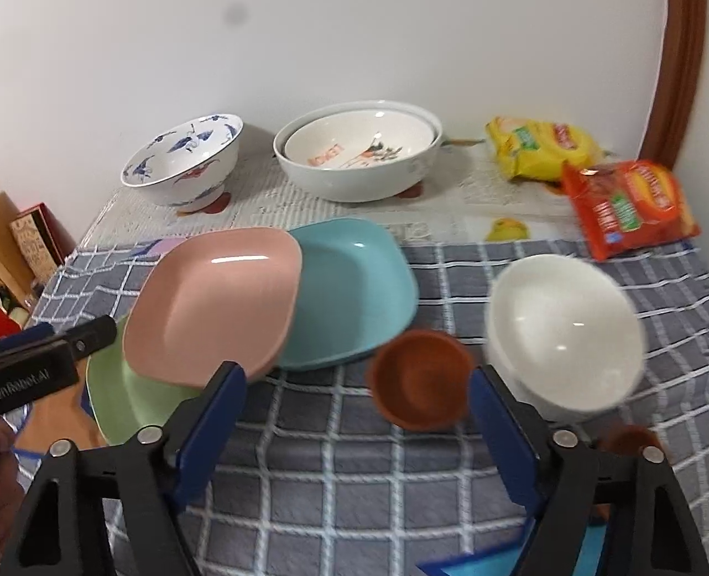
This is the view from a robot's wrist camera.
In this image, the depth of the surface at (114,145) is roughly 46.0 centimetres.
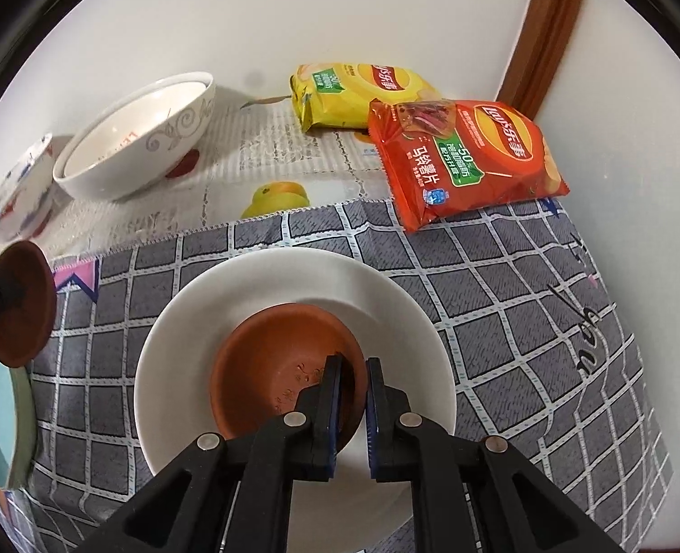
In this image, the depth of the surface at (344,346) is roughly 11.2 centimetres.
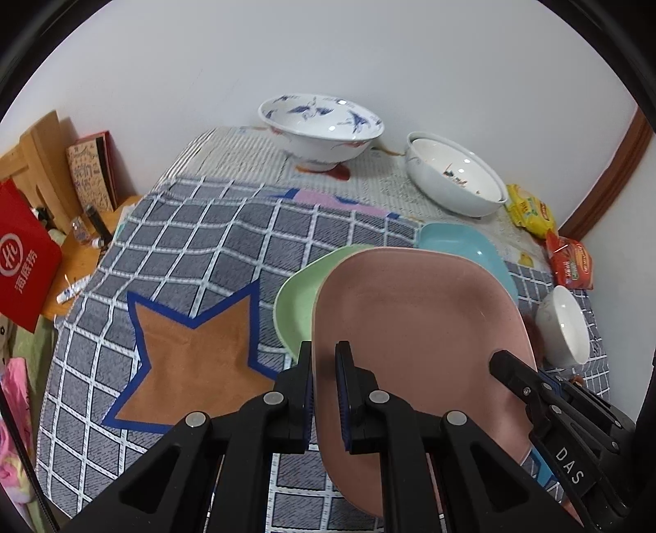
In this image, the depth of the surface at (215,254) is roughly 21.8 centimetres.
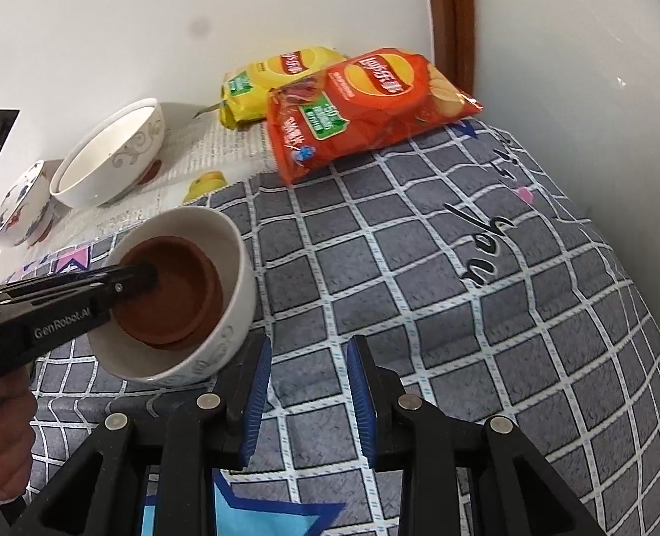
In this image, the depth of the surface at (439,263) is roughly 18.7 centimetres.
